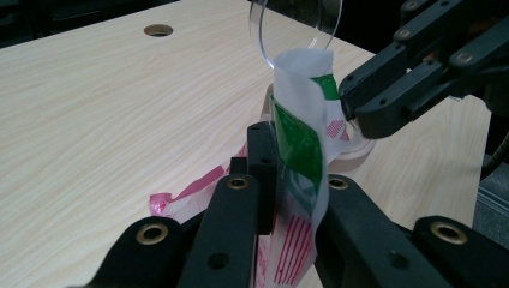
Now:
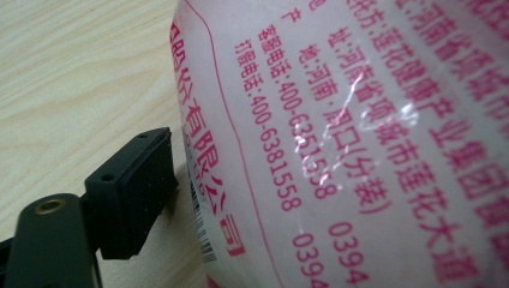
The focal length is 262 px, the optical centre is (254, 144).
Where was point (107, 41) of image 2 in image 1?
[91, 218]
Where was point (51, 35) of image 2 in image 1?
[51, 218]
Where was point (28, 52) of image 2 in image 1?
[36, 233]
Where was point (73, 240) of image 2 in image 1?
on the gripper
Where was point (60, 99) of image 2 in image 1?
[62, 266]
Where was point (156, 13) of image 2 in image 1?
[123, 194]
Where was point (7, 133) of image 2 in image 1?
out of view
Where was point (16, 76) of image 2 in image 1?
[28, 253]
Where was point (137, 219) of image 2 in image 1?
on the gripper
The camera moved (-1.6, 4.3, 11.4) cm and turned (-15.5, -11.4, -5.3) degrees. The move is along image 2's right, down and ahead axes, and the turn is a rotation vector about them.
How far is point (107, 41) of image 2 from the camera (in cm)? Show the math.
In image 1: (91, 218)
Lens distortion: small
Corrected for the turn = (91, 218) rotated by (15.5, 11.4, 5.3) degrees = (158, 131)
Disparity in y = 131 - 41 = 90 px
Pixels from centre = 131 - 144 = -13 px
Depth = (focal length * move down - pixels from centre * move ahead) / disparity = (262 * 4.3 - (-13) * 11.4) / 90 = (1126.6 - (-148.2)) / 90 = 1274.8 / 90 = 14.2 cm
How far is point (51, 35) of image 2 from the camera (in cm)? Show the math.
In image 1: (51, 218)
Lens distortion: small
Corrected for the turn = (51, 218) rotated by (15.5, 11.4, 5.3) degrees = (126, 127)
Disparity in y = 127 - 35 = 92 px
Pixels from centre = 127 - 144 = -17 px
Depth = (focal length * move down - pixels from centre * move ahead) / disparity = (262 * 4.3 - (-17) * 11.4) / 92 = (1126.6 - (-193.8)) / 92 = 1320.4 / 92 = 14.4 cm
